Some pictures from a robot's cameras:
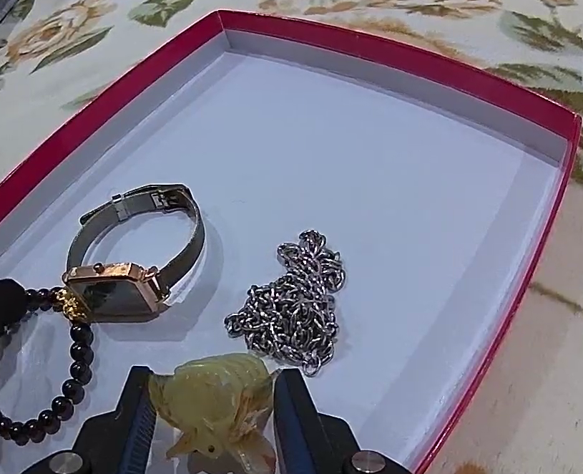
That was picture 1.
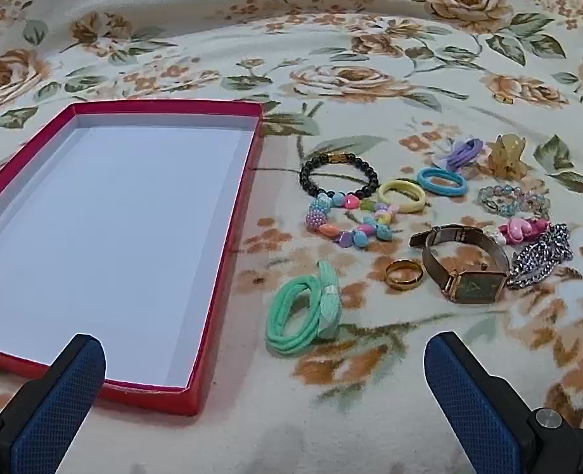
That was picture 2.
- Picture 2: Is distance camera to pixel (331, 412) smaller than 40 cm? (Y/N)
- Y
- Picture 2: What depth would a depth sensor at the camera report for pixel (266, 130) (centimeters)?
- 37.8 cm
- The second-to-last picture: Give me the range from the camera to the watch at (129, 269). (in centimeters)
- 14.6 cm
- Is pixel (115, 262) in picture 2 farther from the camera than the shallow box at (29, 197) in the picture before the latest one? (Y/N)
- Y
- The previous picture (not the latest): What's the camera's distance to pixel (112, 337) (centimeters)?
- 15.6 cm
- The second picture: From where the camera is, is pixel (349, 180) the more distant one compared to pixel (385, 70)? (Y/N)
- N
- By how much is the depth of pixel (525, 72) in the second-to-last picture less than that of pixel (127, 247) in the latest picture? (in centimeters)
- 3.5 cm
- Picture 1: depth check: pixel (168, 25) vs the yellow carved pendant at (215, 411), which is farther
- pixel (168, 25)
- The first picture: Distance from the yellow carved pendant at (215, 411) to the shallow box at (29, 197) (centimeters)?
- 15.9 cm
